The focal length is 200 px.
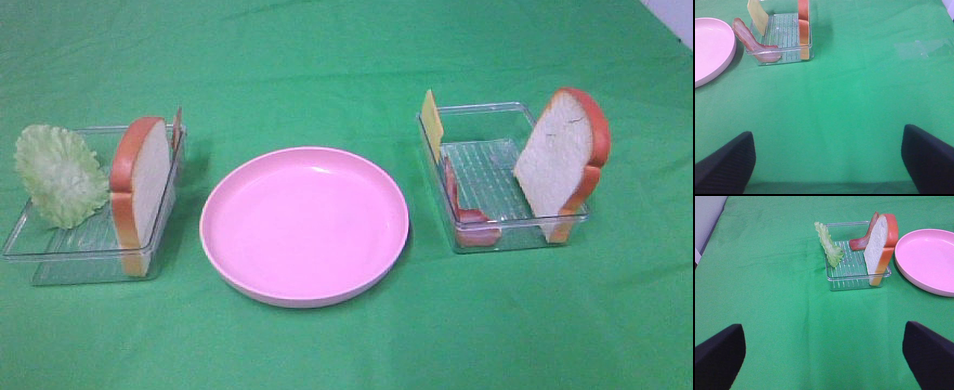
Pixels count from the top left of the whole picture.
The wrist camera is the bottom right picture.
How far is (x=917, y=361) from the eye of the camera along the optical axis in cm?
10.6

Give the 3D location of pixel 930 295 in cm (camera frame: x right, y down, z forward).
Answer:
(22.9, 2.4, 43.4)

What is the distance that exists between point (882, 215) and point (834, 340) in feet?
0.843

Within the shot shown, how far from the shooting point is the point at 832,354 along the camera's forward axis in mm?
357

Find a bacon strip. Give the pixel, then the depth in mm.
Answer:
(861, 240), 549 mm

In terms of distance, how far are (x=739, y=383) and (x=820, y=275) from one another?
270mm

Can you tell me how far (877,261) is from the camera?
40.3 cm

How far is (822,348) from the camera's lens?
0.364 metres

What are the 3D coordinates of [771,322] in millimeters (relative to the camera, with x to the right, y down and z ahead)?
(-105, 77, 399)

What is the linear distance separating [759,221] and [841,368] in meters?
0.492

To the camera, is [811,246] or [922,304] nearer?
[922,304]

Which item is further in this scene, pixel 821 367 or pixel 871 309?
pixel 871 309

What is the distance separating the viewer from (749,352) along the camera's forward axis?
1.189 feet

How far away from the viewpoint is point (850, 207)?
26.07 inches

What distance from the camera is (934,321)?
39.5 cm

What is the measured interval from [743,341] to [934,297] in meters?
0.419

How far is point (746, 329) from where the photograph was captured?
0.391m

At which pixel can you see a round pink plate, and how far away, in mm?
(930, 261), 493 mm

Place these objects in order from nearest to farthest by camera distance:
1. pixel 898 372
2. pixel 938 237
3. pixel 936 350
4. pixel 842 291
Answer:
pixel 936 350
pixel 898 372
pixel 842 291
pixel 938 237

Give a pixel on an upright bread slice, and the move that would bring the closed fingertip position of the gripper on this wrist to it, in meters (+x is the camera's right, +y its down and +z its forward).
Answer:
(879,244), offset (0.110, -0.110, 0.277)
